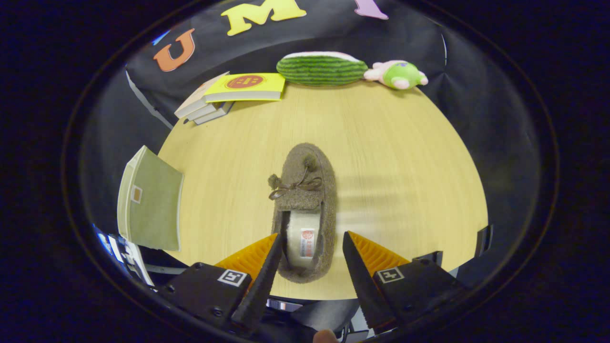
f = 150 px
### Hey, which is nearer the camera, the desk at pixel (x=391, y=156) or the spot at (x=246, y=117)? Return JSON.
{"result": "desk at pixel (x=391, y=156)"}

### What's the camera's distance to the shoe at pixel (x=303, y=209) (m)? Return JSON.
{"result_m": 0.193}

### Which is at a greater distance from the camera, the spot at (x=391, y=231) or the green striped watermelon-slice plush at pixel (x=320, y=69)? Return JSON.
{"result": "green striped watermelon-slice plush at pixel (x=320, y=69)"}

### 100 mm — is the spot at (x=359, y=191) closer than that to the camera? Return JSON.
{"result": false}

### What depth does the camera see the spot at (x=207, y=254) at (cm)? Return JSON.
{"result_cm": 24.0}

